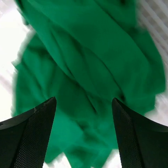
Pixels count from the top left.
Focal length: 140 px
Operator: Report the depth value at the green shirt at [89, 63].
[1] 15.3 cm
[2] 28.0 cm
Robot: 1
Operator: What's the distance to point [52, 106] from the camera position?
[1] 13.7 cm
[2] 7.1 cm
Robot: 1
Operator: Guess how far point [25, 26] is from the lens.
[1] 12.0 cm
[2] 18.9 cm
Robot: 2
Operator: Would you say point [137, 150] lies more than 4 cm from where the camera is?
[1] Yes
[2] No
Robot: 1
